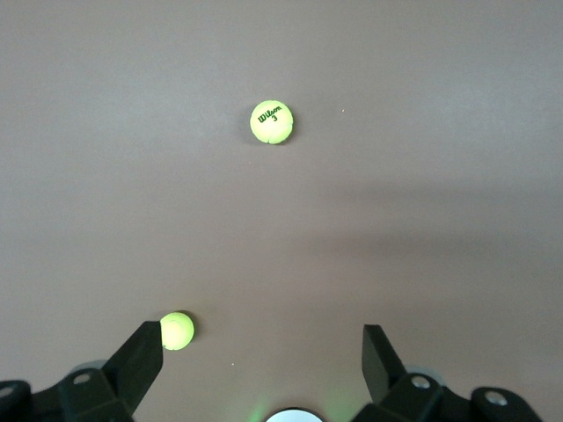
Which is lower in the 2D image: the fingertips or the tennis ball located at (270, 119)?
The fingertips are lower in the 2D image.
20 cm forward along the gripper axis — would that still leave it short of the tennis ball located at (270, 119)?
Yes
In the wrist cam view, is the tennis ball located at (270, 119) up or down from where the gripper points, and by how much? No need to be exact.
It's 18 cm up.
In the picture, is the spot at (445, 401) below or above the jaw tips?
In the picture, the spot at (445, 401) is below the jaw tips.
